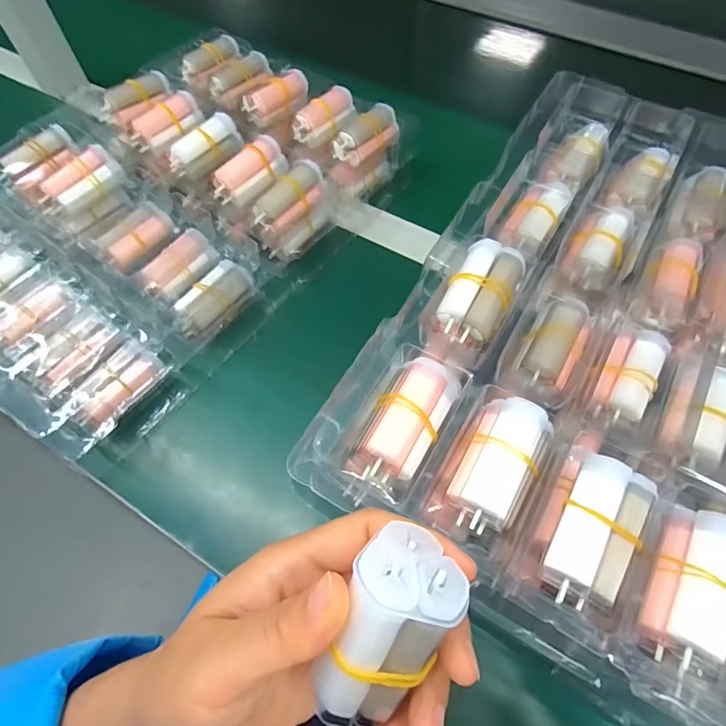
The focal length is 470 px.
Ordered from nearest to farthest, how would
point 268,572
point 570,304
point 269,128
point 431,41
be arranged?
point 268,572
point 570,304
point 269,128
point 431,41

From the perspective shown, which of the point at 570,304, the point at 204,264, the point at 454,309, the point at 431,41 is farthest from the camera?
the point at 431,41

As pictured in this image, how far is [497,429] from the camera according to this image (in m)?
0.239

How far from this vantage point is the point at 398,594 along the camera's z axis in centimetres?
14.0

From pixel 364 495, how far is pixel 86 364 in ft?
0.740

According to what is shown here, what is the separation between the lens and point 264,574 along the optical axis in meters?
0.172

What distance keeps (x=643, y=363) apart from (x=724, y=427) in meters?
0.055

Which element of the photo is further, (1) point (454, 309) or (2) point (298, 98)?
(2) point (298, 98)

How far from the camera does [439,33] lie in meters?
1.162

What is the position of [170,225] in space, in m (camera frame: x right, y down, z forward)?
(-0.167, -0.119, 0.405)

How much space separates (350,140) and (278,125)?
0.092 meters

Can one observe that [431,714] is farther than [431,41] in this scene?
No

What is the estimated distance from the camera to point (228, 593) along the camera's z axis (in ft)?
0.565

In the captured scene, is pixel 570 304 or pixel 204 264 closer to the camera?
pixel 570 304

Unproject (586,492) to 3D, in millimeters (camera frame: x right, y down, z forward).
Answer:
(108, 62, 224)

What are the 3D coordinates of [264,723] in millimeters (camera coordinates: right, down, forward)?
(-39, 142, 184)

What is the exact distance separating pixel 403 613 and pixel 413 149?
1.354ft

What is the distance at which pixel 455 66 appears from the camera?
3.991 ft

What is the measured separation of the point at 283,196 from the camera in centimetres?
37.1

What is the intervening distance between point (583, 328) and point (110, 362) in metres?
0.331

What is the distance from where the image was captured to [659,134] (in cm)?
38.4

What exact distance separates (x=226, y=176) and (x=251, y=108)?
9.8 centimetres

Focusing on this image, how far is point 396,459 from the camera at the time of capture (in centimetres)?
23.4
